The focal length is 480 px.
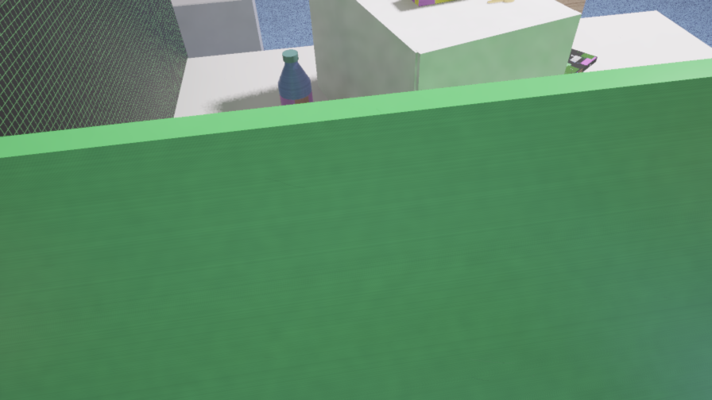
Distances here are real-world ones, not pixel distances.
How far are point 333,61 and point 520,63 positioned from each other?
0.419 meters

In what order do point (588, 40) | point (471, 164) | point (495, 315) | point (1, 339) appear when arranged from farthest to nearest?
point (588, 40)
point (495, 315)
point (1, 339)
point (471, 164)

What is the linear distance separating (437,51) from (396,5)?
163mm

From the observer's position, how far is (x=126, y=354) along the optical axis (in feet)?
1.293

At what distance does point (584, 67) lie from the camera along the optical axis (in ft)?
3.892

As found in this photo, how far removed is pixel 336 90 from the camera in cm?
106.1

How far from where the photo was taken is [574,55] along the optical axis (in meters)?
1.230

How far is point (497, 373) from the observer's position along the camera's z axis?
0.522 metres

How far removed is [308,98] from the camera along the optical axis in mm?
945

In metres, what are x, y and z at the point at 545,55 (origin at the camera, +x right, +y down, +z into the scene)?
(0.299, -0.228, 0.756)

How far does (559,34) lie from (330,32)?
448 millimetres

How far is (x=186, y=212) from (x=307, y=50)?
3.686 ft

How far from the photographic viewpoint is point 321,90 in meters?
1.179

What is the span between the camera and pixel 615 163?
32.2 cm

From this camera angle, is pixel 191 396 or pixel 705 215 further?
pixel 191 396

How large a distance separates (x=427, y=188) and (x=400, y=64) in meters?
0.452

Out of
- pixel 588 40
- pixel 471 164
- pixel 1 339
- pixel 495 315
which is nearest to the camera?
pixel 471 164

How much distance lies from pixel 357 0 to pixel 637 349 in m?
0.648

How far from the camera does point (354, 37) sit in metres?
0.864

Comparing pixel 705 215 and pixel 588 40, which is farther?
pixel 588 40

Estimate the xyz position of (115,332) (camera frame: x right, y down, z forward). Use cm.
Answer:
(-18.7, 10.3, 37.2)

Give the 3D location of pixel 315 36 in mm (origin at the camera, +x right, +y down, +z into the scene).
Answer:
(-93, -372, 1091)
